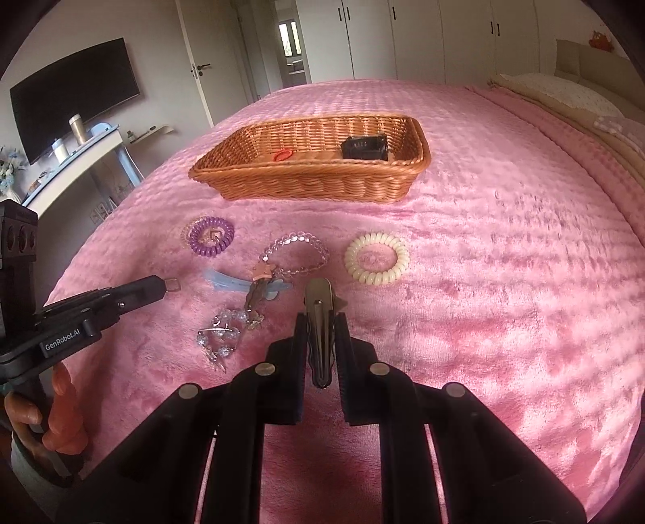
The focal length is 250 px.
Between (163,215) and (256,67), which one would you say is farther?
(256,67)

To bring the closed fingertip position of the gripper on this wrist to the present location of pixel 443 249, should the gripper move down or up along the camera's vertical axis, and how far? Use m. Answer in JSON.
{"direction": "up", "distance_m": 0.048}

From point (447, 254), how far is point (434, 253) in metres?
0.013

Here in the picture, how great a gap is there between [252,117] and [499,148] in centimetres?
69.9

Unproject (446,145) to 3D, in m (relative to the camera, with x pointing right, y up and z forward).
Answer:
(0.218, 0.203, 0.360)

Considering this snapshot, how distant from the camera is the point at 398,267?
0.196m

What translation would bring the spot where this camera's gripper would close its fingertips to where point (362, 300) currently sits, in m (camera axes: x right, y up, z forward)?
(0.029, 0.008, 0.055)

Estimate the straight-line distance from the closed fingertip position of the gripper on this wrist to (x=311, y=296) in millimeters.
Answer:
20

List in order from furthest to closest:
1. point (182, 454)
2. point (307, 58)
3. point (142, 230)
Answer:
point (307, 58) → point (142, 230) → point (182, 454)

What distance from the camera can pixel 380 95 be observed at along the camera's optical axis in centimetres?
71.1

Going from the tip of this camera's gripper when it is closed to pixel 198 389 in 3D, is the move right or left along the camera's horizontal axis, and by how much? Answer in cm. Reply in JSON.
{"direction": "left", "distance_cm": 4.2}

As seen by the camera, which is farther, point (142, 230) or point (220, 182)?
point (142, 230)

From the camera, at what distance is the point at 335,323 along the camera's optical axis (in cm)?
10.9

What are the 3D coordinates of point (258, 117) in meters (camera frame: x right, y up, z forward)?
(-0.198, 0.449, 0.662)

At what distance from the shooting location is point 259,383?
0.072 meters

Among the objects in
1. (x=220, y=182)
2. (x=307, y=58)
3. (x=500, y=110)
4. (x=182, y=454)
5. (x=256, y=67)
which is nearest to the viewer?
(x=182, y=454)

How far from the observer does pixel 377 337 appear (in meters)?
0.162

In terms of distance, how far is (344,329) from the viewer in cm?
10.3

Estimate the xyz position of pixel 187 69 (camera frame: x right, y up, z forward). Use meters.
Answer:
(-1.189, 1.712, 1.451)

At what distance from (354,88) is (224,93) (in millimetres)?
1890

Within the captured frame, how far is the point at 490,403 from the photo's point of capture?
111 mm

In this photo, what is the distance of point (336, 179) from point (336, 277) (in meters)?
0.105

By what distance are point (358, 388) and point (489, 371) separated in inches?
4.61

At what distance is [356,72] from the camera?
5.171ft

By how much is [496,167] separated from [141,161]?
202.9cm

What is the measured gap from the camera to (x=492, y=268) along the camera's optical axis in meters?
0.182

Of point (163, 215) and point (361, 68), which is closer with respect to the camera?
point (163, 215)
